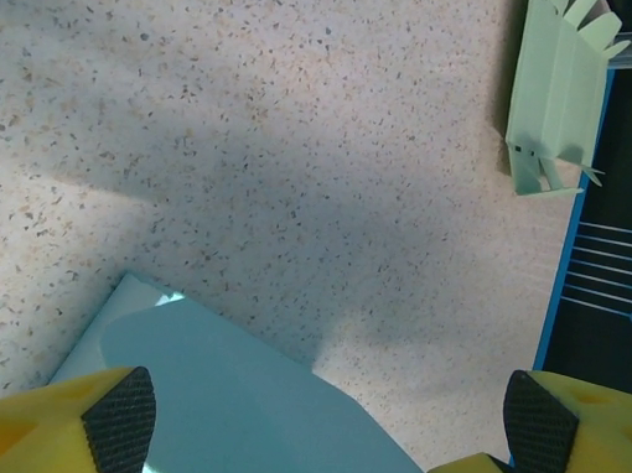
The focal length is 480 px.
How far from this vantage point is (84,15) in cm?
17.9

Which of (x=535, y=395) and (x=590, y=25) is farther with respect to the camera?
(x=590, y=25)

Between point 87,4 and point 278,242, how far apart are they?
5.77 inches

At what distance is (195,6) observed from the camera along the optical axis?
0.686 ft

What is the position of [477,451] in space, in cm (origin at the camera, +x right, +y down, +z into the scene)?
(18.4, 24.4, 55.2)

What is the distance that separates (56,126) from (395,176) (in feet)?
0.726

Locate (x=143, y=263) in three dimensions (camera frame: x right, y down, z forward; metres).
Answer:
(-0.078, 0.012, 0.218)

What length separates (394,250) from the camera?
356 mm

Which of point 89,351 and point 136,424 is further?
point 89,351

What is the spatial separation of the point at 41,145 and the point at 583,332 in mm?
696

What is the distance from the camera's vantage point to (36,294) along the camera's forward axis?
0.189 meters

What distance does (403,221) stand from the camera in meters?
0.356

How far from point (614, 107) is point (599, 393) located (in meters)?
0.743

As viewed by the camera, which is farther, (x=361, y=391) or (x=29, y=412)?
(x=361, y=391)

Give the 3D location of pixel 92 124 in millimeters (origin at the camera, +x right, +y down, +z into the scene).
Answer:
(-89, -45, 190)

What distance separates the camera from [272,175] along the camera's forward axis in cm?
26.0

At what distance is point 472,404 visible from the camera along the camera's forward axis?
1.688 ft

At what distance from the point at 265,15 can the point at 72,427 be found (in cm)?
21.7

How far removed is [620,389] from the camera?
0.625 m

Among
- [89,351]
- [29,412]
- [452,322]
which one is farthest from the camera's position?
[452,322]

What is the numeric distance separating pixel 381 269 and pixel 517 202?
227 mm

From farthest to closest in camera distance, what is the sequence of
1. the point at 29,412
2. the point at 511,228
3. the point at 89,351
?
the point at 511,228
the point at 89,351
the point at 29,412

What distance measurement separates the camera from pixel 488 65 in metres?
0.402
